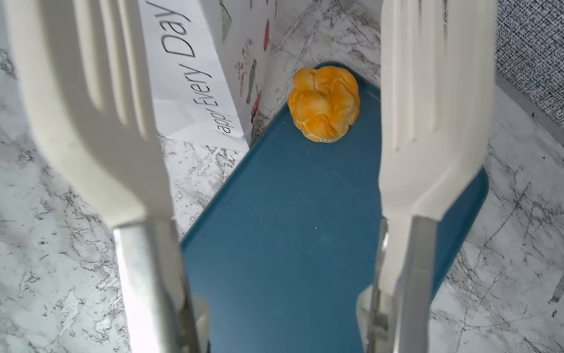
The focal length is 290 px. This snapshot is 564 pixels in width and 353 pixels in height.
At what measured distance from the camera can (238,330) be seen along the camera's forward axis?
0.324 m

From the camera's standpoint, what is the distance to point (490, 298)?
1.082ft

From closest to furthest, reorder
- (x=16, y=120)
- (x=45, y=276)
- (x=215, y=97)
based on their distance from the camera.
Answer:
(x=215, y=97), (x=45, y=276), (x=16, y=120)

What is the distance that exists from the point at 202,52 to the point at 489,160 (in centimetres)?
37.5

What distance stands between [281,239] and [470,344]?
9.72 inches

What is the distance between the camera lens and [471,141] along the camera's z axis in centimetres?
5.9

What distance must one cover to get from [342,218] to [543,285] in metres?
0.258

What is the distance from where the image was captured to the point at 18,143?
38.2 cm

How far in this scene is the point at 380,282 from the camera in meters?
0.069

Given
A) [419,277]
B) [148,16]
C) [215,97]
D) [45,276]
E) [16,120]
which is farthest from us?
[16,120]

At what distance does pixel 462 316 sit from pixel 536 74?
322mm

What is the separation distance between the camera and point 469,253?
0.341 metres

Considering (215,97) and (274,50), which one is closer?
(215,97)

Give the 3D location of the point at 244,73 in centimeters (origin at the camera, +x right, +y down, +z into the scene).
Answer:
(-3.2, -8.4, 25.4)

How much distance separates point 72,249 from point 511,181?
55.1 cm

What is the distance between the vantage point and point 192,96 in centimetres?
24.6

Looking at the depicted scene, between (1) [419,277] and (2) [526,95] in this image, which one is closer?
(1) [419,277]

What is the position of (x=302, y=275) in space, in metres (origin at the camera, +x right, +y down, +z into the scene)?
(0.024, 0.107, 0.334)

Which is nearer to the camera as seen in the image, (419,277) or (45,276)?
(419,277)

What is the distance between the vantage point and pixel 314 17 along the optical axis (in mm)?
415

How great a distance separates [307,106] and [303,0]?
18.8cm

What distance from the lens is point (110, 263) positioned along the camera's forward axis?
349mm

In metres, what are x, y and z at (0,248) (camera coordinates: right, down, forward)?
(-0.327, 0.080, 0.354)
